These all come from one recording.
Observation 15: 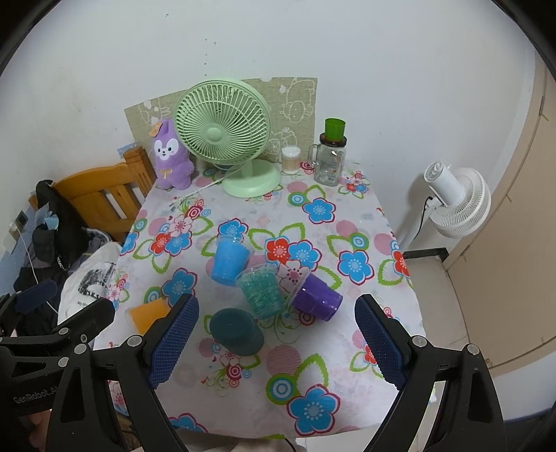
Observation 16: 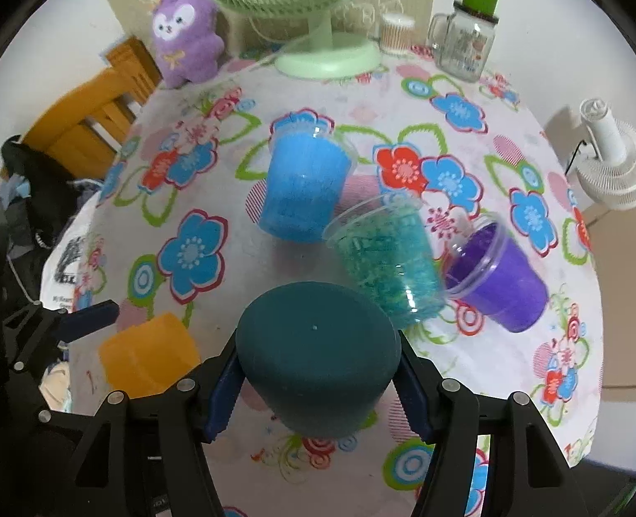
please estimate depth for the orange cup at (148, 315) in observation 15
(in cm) 31.7 centimeters.
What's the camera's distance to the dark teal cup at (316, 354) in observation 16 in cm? 8.0 centimeters.
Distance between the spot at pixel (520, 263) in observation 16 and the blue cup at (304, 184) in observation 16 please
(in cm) 16.6 centimeters.
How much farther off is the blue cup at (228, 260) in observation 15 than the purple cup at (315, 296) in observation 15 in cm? 5.6 centimeters.
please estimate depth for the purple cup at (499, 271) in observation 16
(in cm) 13.1 centimeters.
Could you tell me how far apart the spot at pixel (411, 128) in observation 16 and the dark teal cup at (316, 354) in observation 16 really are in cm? 28.2 centimeters.
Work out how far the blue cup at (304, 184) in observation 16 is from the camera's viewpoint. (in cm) 17.7 centimeters.
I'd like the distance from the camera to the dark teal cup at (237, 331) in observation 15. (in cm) 25.2 centimeters.
